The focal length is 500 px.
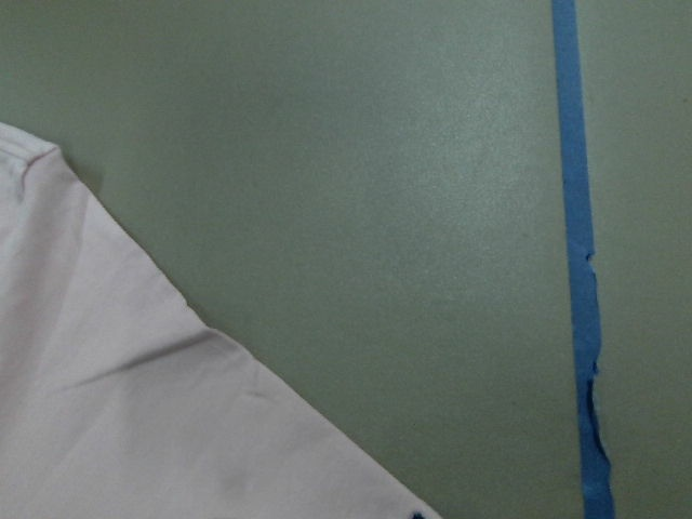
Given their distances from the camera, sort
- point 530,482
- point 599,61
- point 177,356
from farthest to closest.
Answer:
point 599,61, point 177,356, point 530,482

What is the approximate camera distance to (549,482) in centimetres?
16.7

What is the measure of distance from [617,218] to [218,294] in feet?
0.51

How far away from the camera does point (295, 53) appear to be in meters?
0.22

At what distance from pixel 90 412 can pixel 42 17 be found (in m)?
0.19

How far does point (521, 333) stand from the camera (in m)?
0.18

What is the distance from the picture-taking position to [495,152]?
20.1 cm

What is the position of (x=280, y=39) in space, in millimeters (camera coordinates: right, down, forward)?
(-30, -98, 225)

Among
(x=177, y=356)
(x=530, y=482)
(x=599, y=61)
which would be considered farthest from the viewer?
(x=599, y=61)

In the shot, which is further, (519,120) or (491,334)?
(519,120)

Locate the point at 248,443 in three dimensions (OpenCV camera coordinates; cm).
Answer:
(-3.5, 6.6, 17.7)

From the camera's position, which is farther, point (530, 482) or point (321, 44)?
point (321, 44)

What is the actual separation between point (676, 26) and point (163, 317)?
0.24 meters

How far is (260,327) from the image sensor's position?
7.44 inches

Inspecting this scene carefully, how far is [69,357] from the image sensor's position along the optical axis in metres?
0.19

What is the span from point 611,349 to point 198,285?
0.506ft

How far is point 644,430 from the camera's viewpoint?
0.17 metres

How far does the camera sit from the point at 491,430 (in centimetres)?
17.3

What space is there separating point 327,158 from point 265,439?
0.11 metres

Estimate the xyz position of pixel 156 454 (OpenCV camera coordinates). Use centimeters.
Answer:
(-6.8, 7.0, 17.9)

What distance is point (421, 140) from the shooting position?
8.09 inches

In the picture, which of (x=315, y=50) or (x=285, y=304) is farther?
(x=315, y=50)

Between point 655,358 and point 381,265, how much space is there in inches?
4.02
